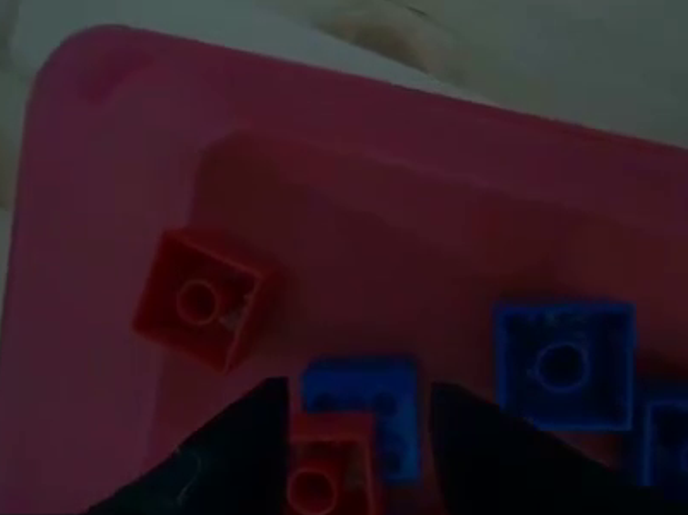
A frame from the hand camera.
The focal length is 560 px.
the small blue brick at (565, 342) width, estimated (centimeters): 3
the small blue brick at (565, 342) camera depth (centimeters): 14
